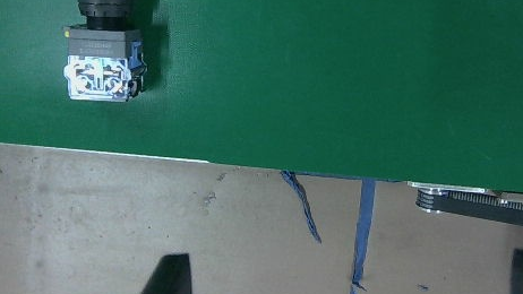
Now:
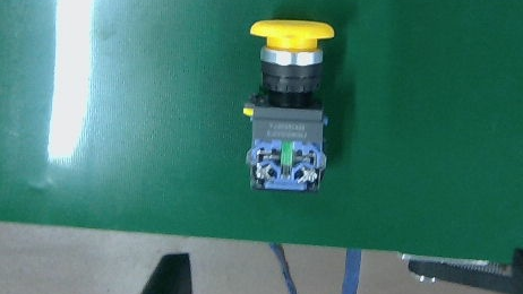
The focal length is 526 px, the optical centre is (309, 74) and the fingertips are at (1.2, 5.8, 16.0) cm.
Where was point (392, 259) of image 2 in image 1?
[401, 201]
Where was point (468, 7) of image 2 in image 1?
out of view
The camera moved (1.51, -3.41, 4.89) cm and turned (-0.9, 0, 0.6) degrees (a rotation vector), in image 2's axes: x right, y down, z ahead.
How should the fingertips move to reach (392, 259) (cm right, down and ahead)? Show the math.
Same point in image 1: (401, 201)
Lens distortion: small
With the camera's turn undone = (401, 201) rotated by (0.9, 0, -0.6) degrees = (402, 191)
Shift in y = 191 - 259 = -68 px
Pixels from centre = 191 - 74 = 117 px
Depth = (focal length * move down - pixels from centre * move ahead) / shift = (526 * (-3.41) - 117 * 4.89) / (-68) = (-1793.66 - 572.13) / (-68) = -2365.79 / (-68) = 34.8 cm
Right of the camera = (x - centre x) * depth / focal length = (392 - 309) * 34.8 / 526 = 5.5 cm
Down from the camera = (y - centre y) * depth / focal length = (259 - 74) * 34.8 / 526 = 12.2 cm
Offset = (right, down, depth) - fingertips = (5.5, 12.2, 34.8) - (1.2, 5.8, 16.0) = (4.3, 6.4, 18.8) cm
Between the fingers? no
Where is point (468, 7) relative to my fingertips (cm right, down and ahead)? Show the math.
Same point in image 1: out of view, so can't triangulate
Depth ≈ 26.3 cm
Right of the camera = (x - centre x) * depth / focal length = (468 - 309) * 26.3 / 526 = 7.9 cm
Down from the camera = (y - centre y) * depth / focal length = (7 - 74) * 26.3 / 526 = -3.4 cm
Offset = (right, down, depth) - fingertips = (7.9, -3.4, 26.3) - (1.2, 5.8, 16.0) = (6.7, -9.2, 10.3) cm
Between the fingers? no
